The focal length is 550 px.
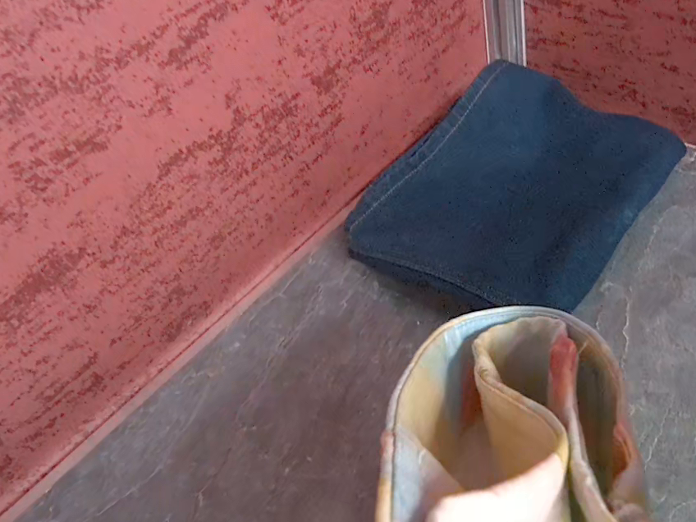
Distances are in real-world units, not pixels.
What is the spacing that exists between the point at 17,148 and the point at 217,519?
0.26 meters

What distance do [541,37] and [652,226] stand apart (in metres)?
0.28

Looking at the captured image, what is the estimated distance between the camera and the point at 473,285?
404mm

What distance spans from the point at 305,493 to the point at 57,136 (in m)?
0.28

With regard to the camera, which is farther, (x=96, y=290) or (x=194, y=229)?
(x=194, y=229)

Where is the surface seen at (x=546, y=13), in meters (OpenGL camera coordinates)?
(0.225, 0.259, -0.605)

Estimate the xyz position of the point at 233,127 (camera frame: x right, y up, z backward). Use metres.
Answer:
(-0.090, 0.101, -0.476)

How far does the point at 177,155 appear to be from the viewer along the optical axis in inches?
17.91

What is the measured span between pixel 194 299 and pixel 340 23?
0.27m

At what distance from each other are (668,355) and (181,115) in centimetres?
39.8

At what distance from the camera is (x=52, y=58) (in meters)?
0.37

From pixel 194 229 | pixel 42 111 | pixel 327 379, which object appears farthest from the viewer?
pixel 194 229

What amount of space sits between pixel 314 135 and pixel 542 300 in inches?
10.42

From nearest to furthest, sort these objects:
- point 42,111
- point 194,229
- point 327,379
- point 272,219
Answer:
point 42,111 < point 327,379 < point 194,229 < point 272,219

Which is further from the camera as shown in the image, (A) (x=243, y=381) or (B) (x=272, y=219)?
(B) (x=272, y=219)

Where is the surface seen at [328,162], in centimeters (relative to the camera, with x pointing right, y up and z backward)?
(-1.5, 9.1, -56.1)

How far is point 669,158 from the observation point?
451mm

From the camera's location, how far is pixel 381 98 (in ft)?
1.89

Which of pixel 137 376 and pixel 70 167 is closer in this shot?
pixel 70 167

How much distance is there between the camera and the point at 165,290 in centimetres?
49.8

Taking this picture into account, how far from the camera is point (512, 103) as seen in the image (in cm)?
51.3

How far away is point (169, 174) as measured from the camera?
0.46 m

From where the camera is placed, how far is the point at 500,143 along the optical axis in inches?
19.96
